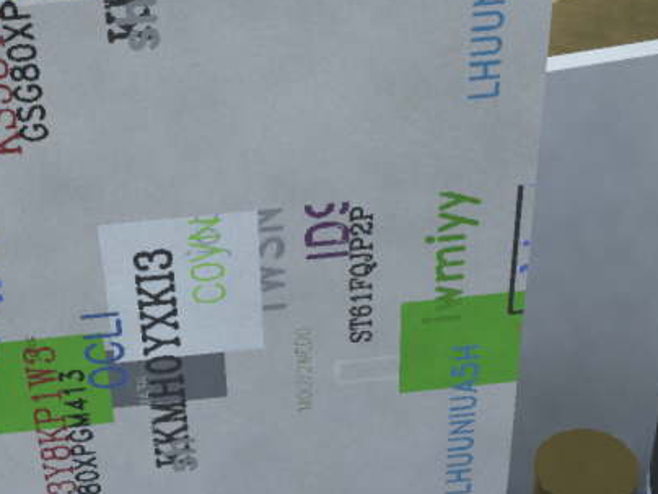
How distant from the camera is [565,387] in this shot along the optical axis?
1.659 feet

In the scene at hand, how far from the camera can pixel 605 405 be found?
0.515m

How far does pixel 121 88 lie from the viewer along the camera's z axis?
288 millimetres

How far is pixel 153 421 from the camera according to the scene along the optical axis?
34.2 cm

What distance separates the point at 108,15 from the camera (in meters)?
0.278
